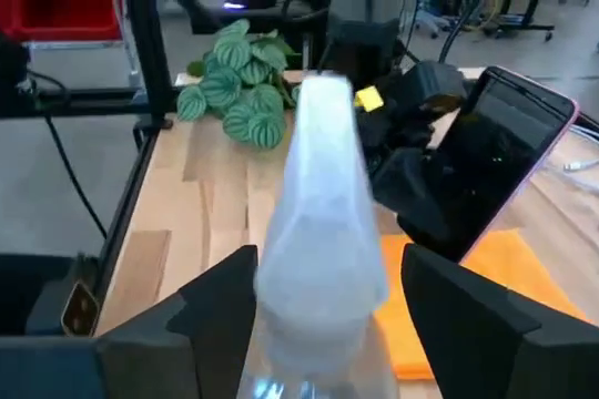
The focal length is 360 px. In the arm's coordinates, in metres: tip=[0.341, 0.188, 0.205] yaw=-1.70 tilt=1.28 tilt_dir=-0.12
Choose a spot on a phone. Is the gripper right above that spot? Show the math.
Phone: at (501, 155)
Where the gripper would land: below the image
Error right in the image ≈ 0.131 m
Error up in the image ≈ 0.146 m
Image right, in the arm's axes = (cos(yaw), sin(yaw)) = (cos(-1.70), sin(-1.70)) = (-0.129, -0.992)
Image up, in the arm's axes = (-sin(yaw), cos(yaw)) = (0.992, -0.129)
Move = error right * image right + error up * image up = 0.131 * (-0.129, -0.992) + 0.146 * (0.992, -0.129) = (0.128, -0.149) m
Goal = tip + move = (0.341, 0.188) + (0.128, -0.149) = (0.469, 0.039) m
Distance to move = sqrt(0.128^2 + (-0.149)^2) = 0.196 m
Lined up (within 0.02 m)? 0.196 >= 0.02, so no
